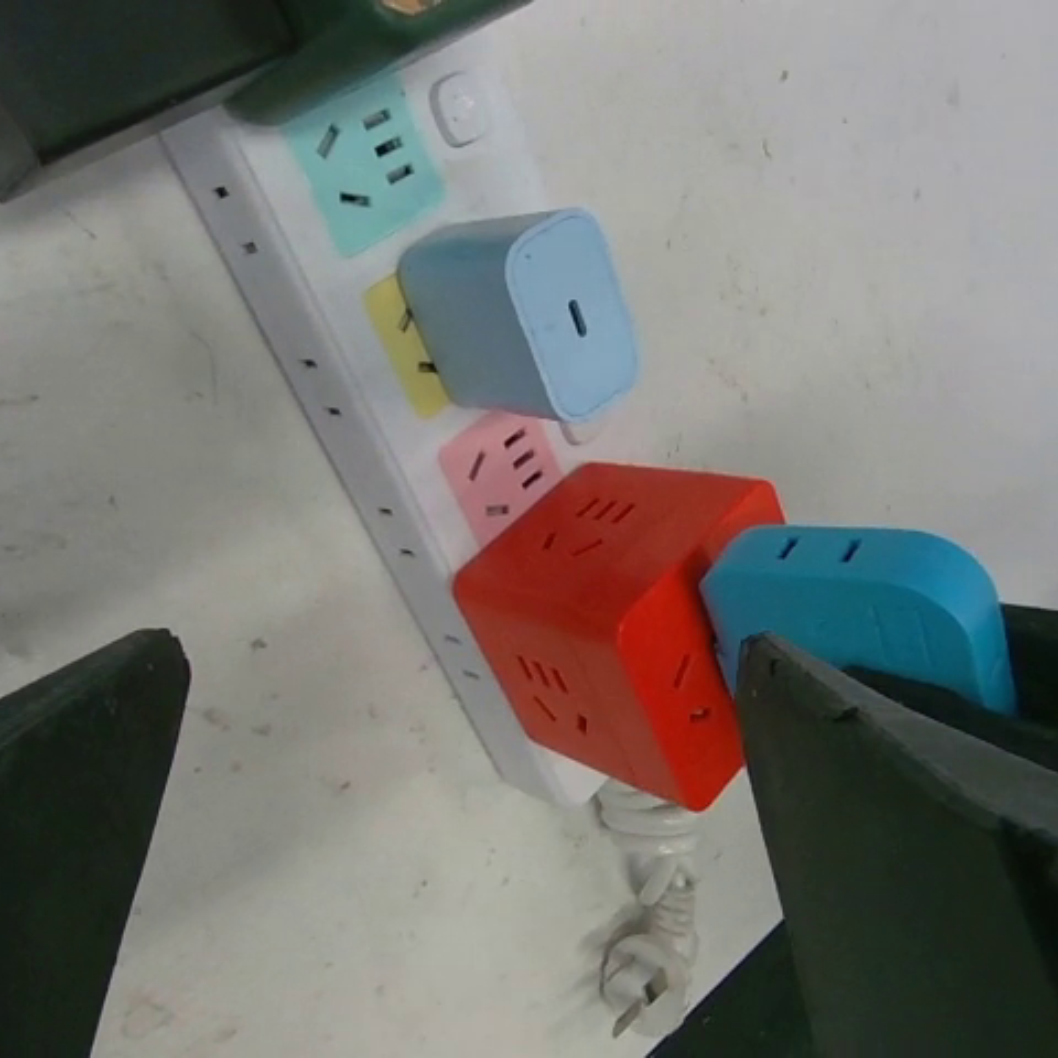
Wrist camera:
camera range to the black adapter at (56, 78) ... 145 millimeters
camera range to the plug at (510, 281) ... 189 millimeters
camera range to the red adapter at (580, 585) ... 213 millimeters
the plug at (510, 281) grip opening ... 47 millimeters
